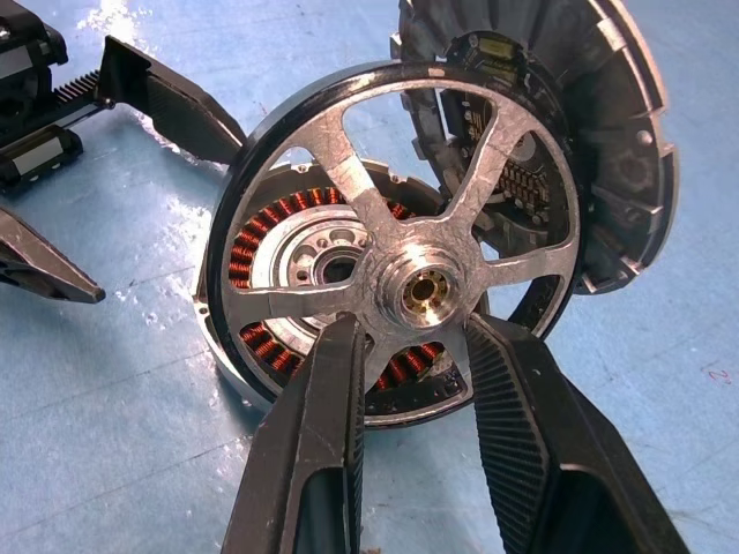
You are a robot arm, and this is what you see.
<question>Say how far the rotor at [393, 232] is from the raised lid at [602, 149].</question>
<answer>4.6 cm</answer>
<question>Need to know the nearer one: the rotor at [393, 232] or the spot at pixel [40, 401].</question>
<answer>The rotor at [393, 232]</answer>
<question>Find the depth of the spot at pixel [27, 292].</question>
<answer>15.6 cm</answer>
<question>Is the raised lid at [602, 149] farther from the camera than the spot at pixel [528, 523], or is it the other way around?</question>
<answer>The raised lid at [602, 149]</answer>
<question>How far does the spot at pixel [301, 35] lie from the point of view of this shot?</question>
<answer>25.0 cm</answer>
<question>What's the distance to the spot at pixel [112, 236] from the camera position?</question>
<answer>17.2 cm</answer>
<question>i need the depth for the spot at pixel [316, 211]</question>
<answer>15.8 cm</answer>
<question>distance from camera to the spot at pixel [561, 74]?</question>
<answer>8.9 cm</answer>
